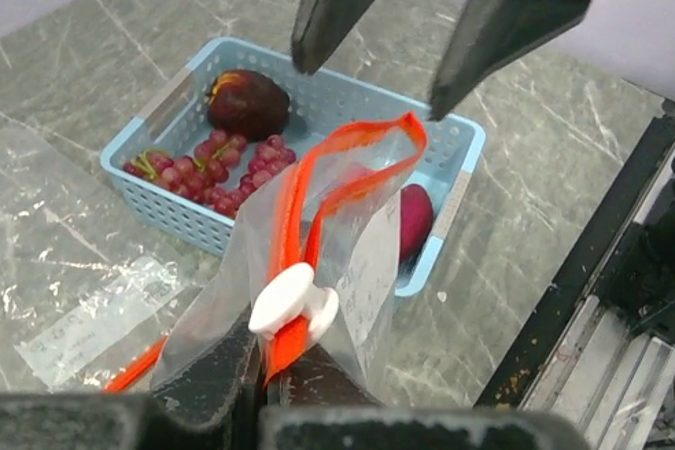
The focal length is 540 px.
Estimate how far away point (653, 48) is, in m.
0.681
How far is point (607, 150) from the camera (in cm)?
60.7
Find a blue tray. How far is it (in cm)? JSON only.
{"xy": [329, 99], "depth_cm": 55.6}
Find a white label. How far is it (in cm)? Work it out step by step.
Location: (110, 314)
Endpoints: (33, 370), (166, 273)
Span in the image = sqrt((166 - 33)^2 + (370 - 273)^2) = 165 px
Actual span: about 13.5 cm
Distance from the camera = focal length * actual span / span in the image = 540 * 13.5 / 165 = 44.2 cm
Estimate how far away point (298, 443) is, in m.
0.033
